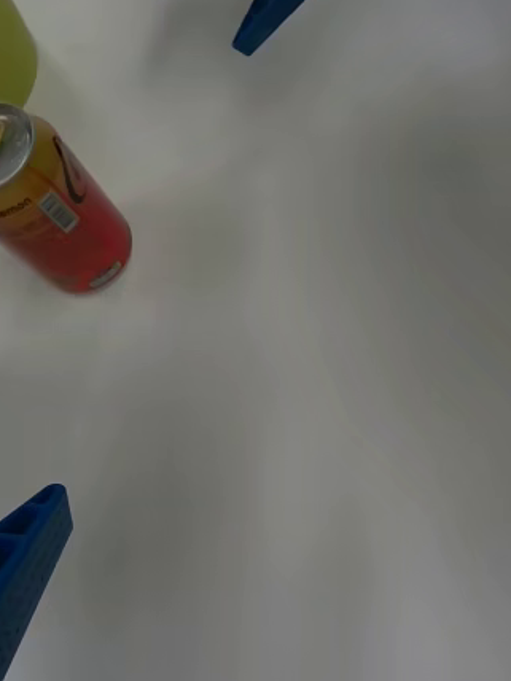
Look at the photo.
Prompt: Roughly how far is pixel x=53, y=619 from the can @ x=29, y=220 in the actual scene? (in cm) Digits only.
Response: 22.0

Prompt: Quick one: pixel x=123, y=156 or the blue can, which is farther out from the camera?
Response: Blue can not visible

